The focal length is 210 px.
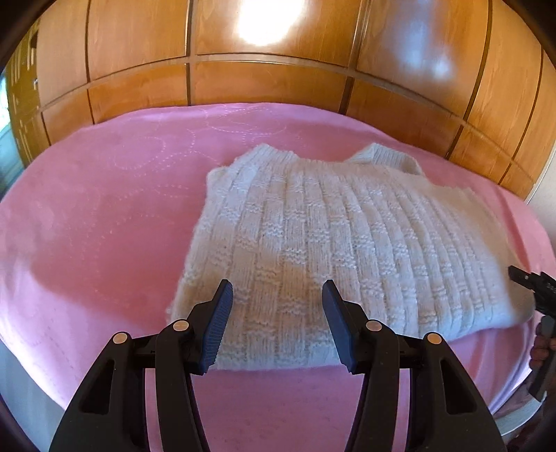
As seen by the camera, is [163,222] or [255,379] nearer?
[255,379]

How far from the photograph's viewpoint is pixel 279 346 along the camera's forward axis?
10.6cm

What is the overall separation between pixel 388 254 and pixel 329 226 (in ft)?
0.167

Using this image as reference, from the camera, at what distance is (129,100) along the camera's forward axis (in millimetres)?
405

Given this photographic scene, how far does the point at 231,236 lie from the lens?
14.8 centimetres

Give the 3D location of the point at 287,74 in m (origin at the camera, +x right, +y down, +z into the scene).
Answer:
(0.020, -0.370, 0.402)

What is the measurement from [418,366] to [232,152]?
0.301 m

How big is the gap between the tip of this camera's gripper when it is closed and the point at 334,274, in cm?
3.8

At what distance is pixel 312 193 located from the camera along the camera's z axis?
0.628 feet

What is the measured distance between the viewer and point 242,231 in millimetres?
152

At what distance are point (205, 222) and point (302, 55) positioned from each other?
0.464m

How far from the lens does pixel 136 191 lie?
21.0 cm

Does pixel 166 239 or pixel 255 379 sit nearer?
pixel 255 379

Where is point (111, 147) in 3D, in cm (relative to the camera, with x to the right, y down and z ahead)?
(-30.0, -15.2, 27.6)

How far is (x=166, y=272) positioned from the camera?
154 millimetres

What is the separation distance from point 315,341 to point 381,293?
5.5cm

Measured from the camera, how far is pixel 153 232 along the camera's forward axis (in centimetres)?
17.7

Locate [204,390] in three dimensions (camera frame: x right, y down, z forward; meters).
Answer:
(-0.047, 0.099, 0.102)

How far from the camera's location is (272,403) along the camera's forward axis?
103 mm

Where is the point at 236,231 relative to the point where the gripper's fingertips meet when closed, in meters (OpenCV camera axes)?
(-0.030, -0.035, 0.021)

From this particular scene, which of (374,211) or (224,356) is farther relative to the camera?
(374,211)

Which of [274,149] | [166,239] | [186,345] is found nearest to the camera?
[186,345]

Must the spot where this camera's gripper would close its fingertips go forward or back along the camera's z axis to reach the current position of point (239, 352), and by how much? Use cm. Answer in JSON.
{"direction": "back", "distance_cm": 2.9}

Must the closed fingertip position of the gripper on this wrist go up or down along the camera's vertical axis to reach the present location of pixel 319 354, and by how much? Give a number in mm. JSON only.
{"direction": "down", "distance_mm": 34}

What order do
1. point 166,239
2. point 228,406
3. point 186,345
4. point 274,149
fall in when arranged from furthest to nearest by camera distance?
point 274,149, point 166,239, point 228,406, point 186,345

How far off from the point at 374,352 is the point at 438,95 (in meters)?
0.664

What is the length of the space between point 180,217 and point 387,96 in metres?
0.547
